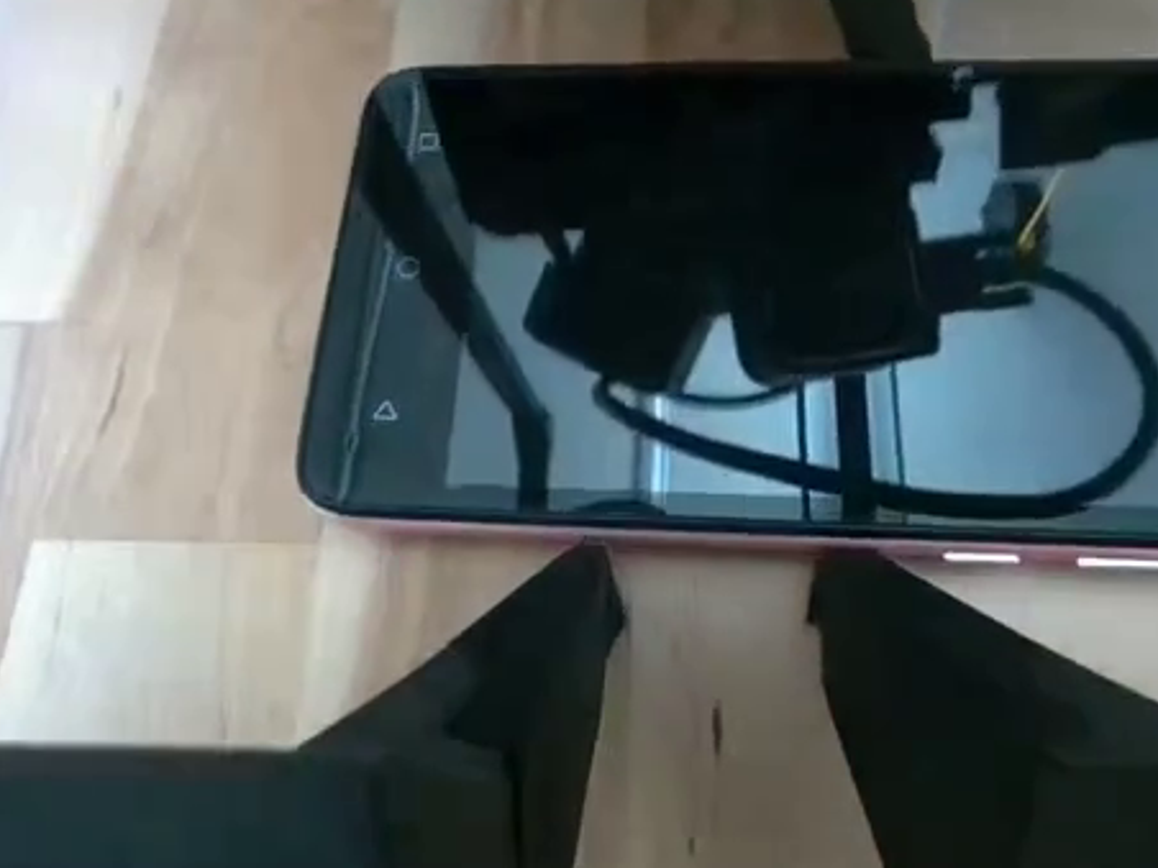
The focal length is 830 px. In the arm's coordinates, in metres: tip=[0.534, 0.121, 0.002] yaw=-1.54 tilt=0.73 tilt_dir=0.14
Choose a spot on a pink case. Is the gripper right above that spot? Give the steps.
Pink case: at (856, 295)
Where the gripper would land: (709, 567)
Error right in the picture ≈ 0.021 m
Error up in the picture ≈ 0.033 m
Picture right, in the arm's axes = (cos(yaw), sin(yaw)) = (cos(-1.54), sin(-1.54)) = (0.031, -1.000)
Picture up, in the arm's axes = (-sin(yaw), cos(yaw)) = (1.000, 0.031)
Move = error right × picture right + error up × picture up = 0.021 × (0.031, -1.000) + 0.033 × (1.000, 0.031) = (0.034, -0.020) m
Target = tip + move = (0.534, 0.121) + (0.034, -0.020) = (0.568, 0.101) m
Distance to move = √(0.034² + (-0.020)²) = 0.039 m
Lined up (within 0.02 m)? 0.039 ≥ 0.02, so no
